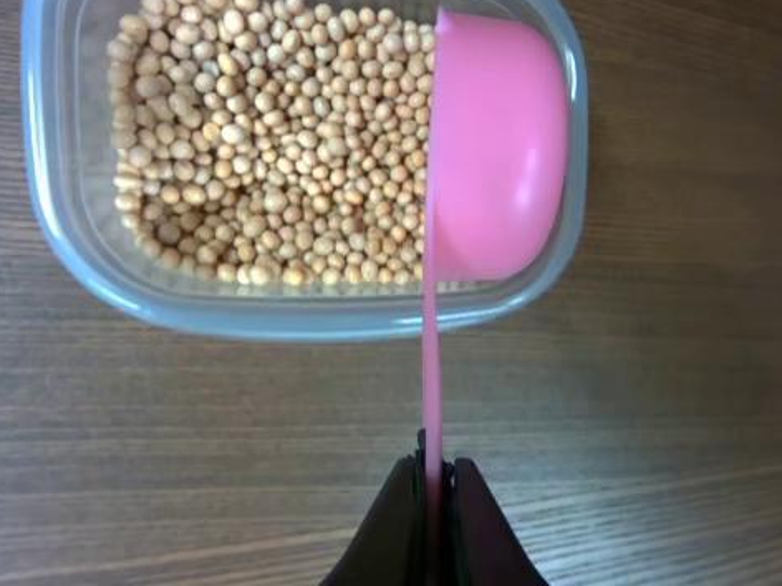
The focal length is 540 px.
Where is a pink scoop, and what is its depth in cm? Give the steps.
Location: (499, 100)
Endpoints: (429, 144), (565, 151)
Apparent size = √((565 − 429)² + (151 − 144)²) = 136 px
Real size ≈ 3.1 cm
Depth = focal length × real size / apparent size = 540 × 3.1 / 136 = 12.3 cm
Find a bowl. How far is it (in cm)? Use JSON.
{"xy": [366, 312], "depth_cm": 16.4}
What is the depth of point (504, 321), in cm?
25.7
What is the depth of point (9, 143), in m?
0.188
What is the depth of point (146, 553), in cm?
21.2
